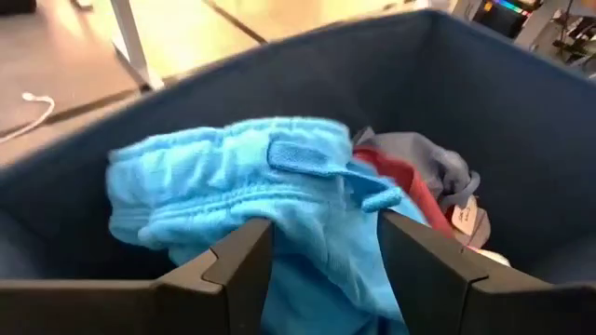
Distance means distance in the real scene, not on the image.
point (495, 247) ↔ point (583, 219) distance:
9.0 centimetres
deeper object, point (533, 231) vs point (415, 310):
point (533, 231)
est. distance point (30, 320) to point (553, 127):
35.7 centimetres
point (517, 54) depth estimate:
27.2 centimetres
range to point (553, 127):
27.1 centimetres
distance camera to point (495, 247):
34.6 centimetres
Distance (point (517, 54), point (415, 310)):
29.3 centimetres
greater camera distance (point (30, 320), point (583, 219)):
point (583, 219)
